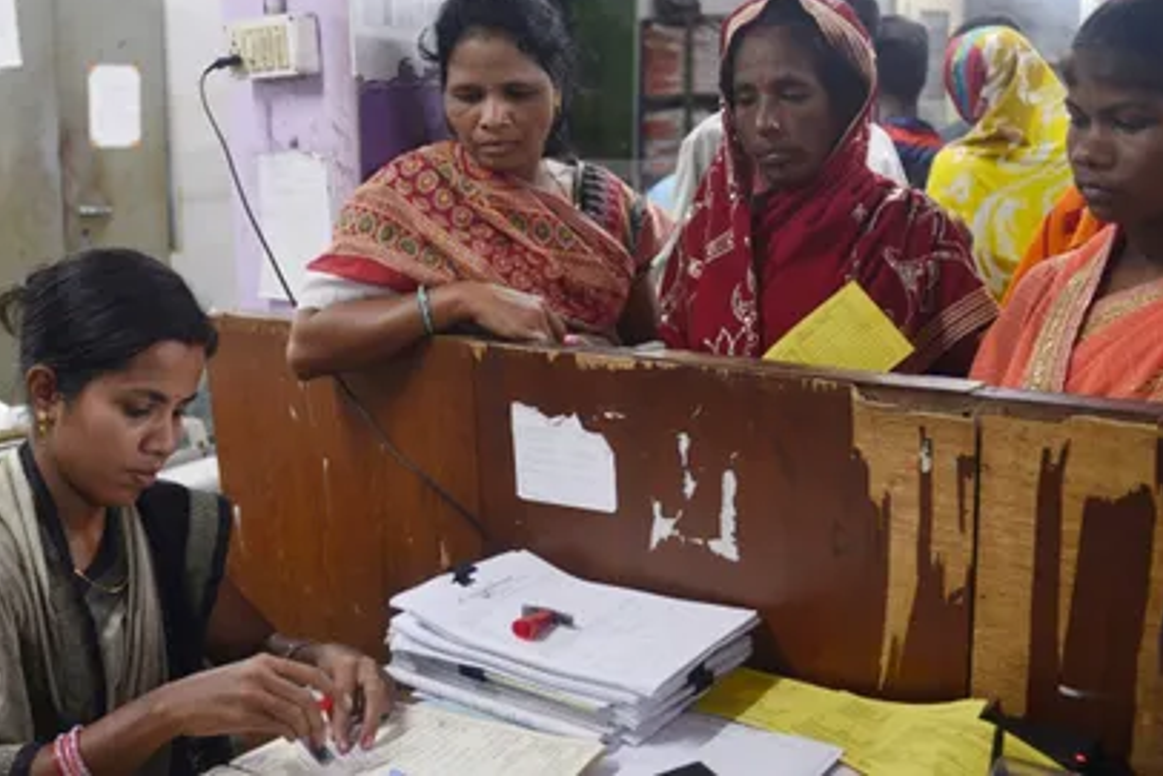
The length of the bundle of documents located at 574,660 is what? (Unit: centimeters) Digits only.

38

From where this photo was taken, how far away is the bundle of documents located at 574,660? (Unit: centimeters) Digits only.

184

